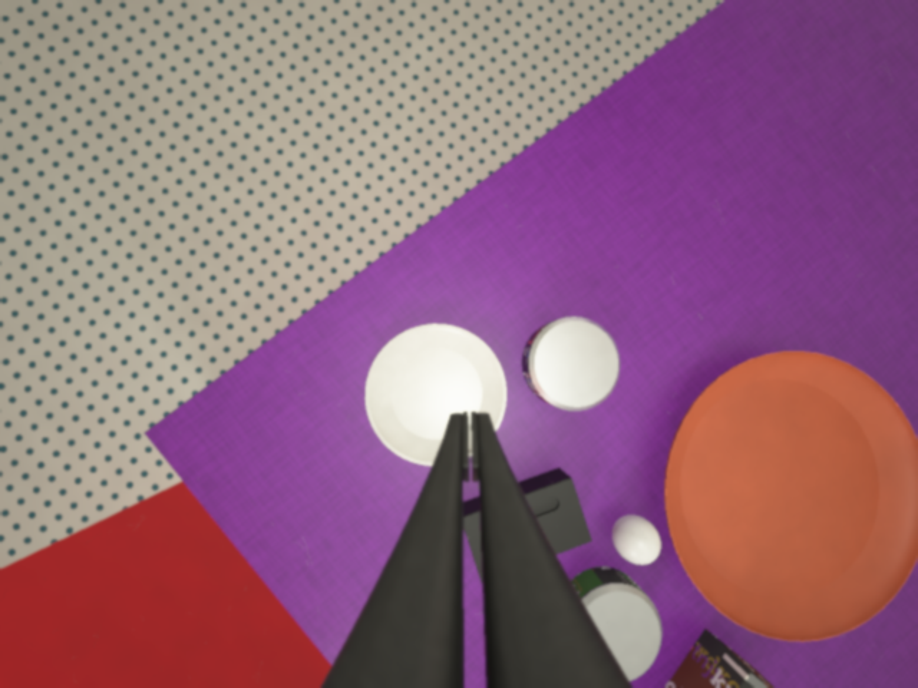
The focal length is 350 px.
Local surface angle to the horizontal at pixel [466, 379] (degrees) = 0
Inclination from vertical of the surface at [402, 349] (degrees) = 70
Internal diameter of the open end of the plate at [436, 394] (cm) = 12.6
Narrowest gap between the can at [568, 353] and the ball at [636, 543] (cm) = 11.1
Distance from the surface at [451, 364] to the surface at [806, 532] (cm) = 39.8
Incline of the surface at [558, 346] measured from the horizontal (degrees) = 0
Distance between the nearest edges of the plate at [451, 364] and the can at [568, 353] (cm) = 2.0
